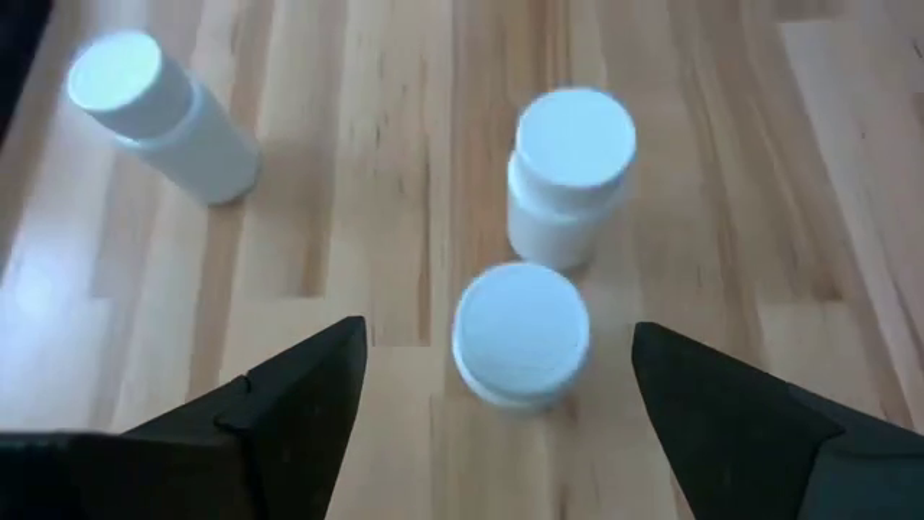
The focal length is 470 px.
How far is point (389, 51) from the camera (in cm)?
24.8
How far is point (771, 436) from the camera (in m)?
0.067
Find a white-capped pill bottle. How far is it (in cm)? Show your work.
Location: (521, 335)
Endpoints: (452, 336), (589, 336)
Span in the image = 589 - 452 = 137 px
True span ~ 3.5 cm
Depth = focal length * true span / span in the image = 470 * 3.5 / 137 = 12.0 cm
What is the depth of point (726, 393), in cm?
7.5
